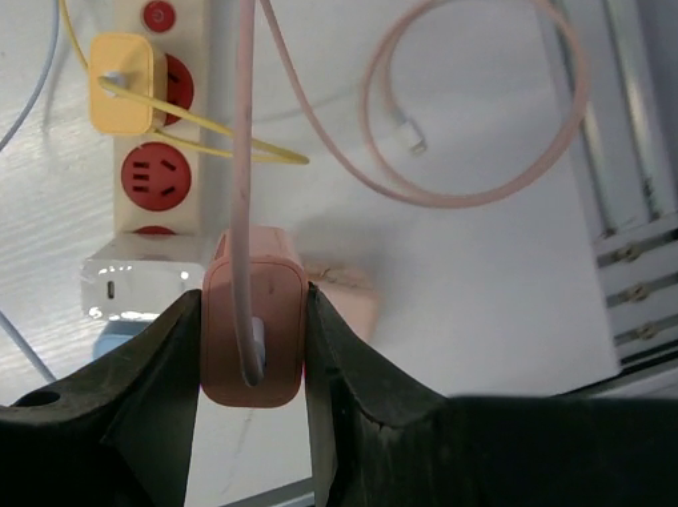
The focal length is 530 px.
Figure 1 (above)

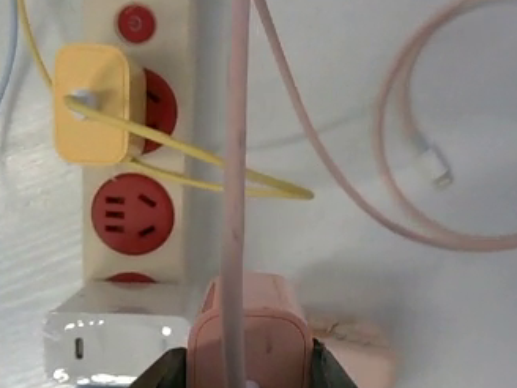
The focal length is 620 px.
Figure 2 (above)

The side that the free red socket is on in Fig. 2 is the left.
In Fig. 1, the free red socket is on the left.
